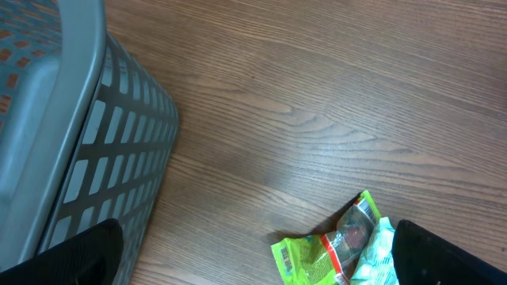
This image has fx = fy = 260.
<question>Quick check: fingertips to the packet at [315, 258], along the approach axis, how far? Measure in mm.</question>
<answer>163 mm</answer>
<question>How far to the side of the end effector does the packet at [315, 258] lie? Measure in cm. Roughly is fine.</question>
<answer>8 cm to the right</answer>
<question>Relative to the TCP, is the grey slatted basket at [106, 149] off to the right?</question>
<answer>nope</answer>
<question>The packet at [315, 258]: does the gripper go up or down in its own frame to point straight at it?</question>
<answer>down</answer>
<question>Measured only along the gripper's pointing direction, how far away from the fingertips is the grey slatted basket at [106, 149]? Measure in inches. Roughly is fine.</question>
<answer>3 in</answer>
